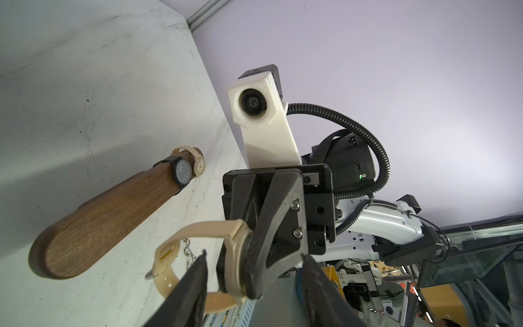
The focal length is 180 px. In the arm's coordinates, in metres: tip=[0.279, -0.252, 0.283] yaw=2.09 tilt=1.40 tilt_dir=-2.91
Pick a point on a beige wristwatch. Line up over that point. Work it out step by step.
Beige wristwatch: at (233, 254)
Where the gripper would land: (257, 265)
Error right in the picture ≈ -0.014 m
Error up in the picture ≈ 0.001 m
Picture right, in the arm's axes = (cos(yaw), sin(yaw)) = (cos(2.09), sin(2.09)) = (-0.496, 0.868)
Picture up, in the arm's axes = (-sin(yaw), cos(yaw)) = (-0.868, -0.496)
Move = error right × picture right + error up × picture up = -0.014 × (-0.496, 0.868) + 0.001 × (-0.868, -0.496) = (0.006, -0.013) m
Target = tip + move = (0.279, -0.252) + (0.006, -0.013) = (0.285, -0.265) m
Length of the move = √(0.006² + (-0.013)²) = 0.014 m
Lined up before moving (within 0.02 m)? 0.014 < 0.02, so yes
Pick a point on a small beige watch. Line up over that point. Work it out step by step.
Small beige watch: at (200, 164)
Where the gripper would land: (257, 265)
Error right in the picture ≈ 0.074 m (as if seen from straight overhead; perspective puts the point's pixel left of the landing spot)
Error up in the picture ≈ 0.206 m
Picture right, in the arm's axes = (cos(yaw), sin(yaw)) = (cos(2.09), sin(2.09)) = (-0.496, 0.868)
Picture up, in the arm's axes = (-sin(yaw), cos(yaw)) = (-0.868, -0.496)
Move = error right × picture right + error up × picture up = 0.074 × (-0.496, 0.868) + 0.206 × (-0.868, -0.496) = (-0.216, -0.038) m
Target = tip + move = (0.279, -0.252) + (-0.216, -0.038) = (0.063, -0.290) m
Length of the move = √((-0.216)² + (-0.038)²) = 0.219 m
Lined up before moving (within 0.02 m)? 0.219 ≥ 0.02, so no
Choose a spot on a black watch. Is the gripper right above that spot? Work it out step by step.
Black watch: at (181, 172)
Where the gripper would land: (257, 265)
Error right in the picture ≈ 0.044 m (as if seen from straight overhead; perspective puts the point's pixel left of the landing spot)
Error up in the picture ≈ 0.166 m
Picture right, in the arm's axes = (cos(yaw), sin(yaw)) = (cos(2.09), sin(2.09)) = (-0.496, 0.868)
Picture up, in the arm's axes = (-sin(yaw), cos(yaw)) = (-0.868, -0.496)
Move = error right × picture right + error up × picture up = 0.044 × (-0.496, 0.868) + 0.166 × (-0.868, -0.496) = (-0.166, -0.044) m
Target = tip + move = (0.279, -0.252) + (-0.166, -0.044) = (0.113, -0.296) m
Length of the move = √((-0.166)² + (-0.044)²) = 0.172 m
Lined up (within 0.02 m)? 0.172 ≥ 0.02, so no
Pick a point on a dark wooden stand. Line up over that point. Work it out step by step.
Dark wooden stand: at (104, 215)
Where the gripper would land: (257, 265)
Error right in the picture ≈ -0.019 m
Error up in the picture ≈ 0.067 m
Picture right, in the arm's axes = (cos(yaw), sin(yaw)) = (cos(2.09), sin(2.09)) = (-0.496, 0.868)
Picture up, in the arm's axes = (-sin(yaw), cos(yaw)) = (-0.868, -0.496)
Move = error right × picture right + error up × picture up = -0.019 × (-0.496, 0.868) + 0.067 × (-0.868, -0.496) = (-0.049, -0.050) m
Target = tip + move = (0.279, -0.252) + (-0.049, -0.050) = (0.230, -0.302) m
Length of the move = √((-0.049)² + (-0.050)²) = 0.070 m
Lined up before moving (within 0.02 m)? 0.070 ≥ 0.02, so no
